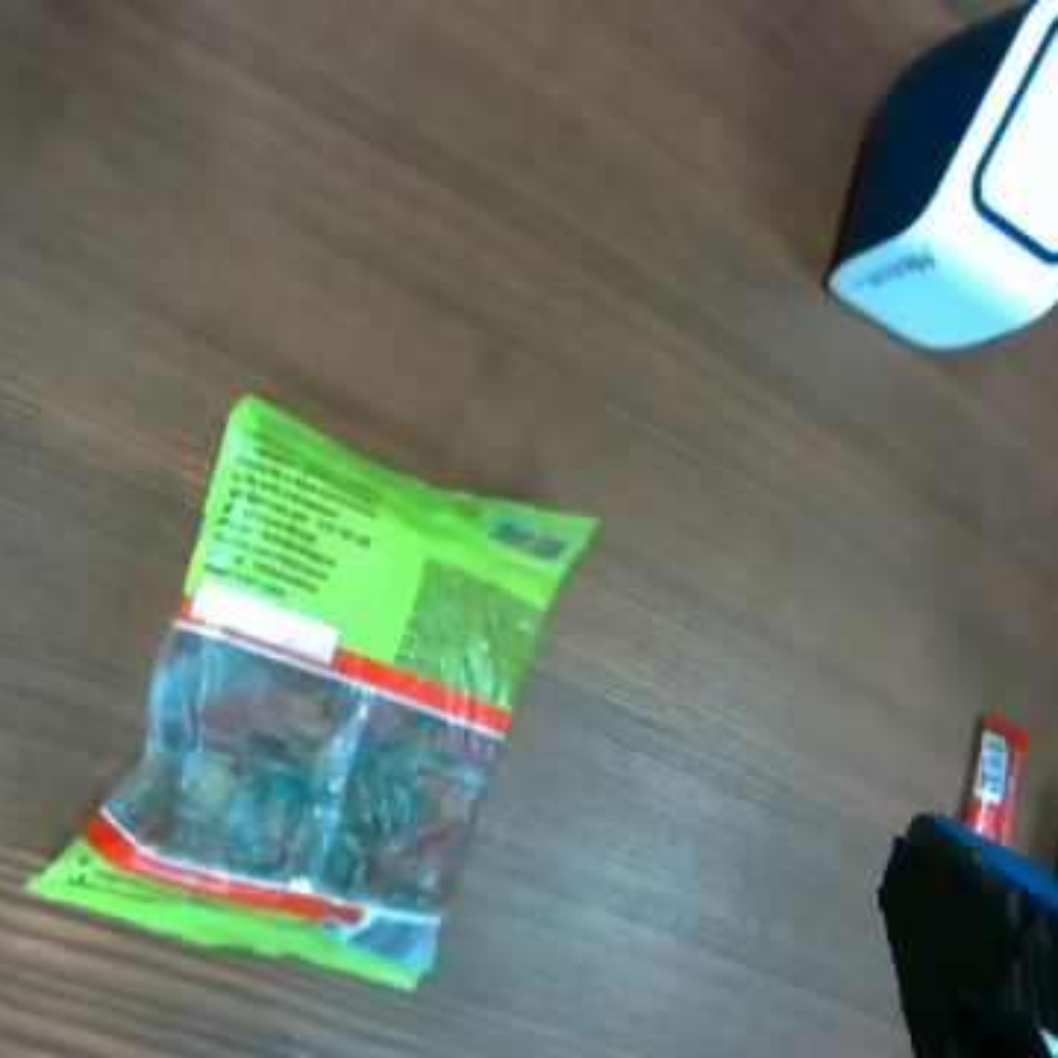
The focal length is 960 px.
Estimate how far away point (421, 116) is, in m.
0.346
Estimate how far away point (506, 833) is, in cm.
35.9
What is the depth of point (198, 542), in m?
0.312
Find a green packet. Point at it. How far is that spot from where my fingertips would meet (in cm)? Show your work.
Where the fingertips would meet: at (409, 869), depth ≈ 9.5 cm
Green packet: at (330, 706), depth ≈ 29.9 cm
Forward = object depth - fingertip depth = 29.9 - 9.5 = 20.4 cm
Right of the fingertips ≈ -2.7 cm
Down from the fingertips ≈ 2.1 cm
Distance = √(forward² + right² + down²) = √(20.4² + (-2.7)² + 2.1²) = 20.7 cm
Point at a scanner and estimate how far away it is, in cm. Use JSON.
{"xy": [1035, 148], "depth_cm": 37.8}
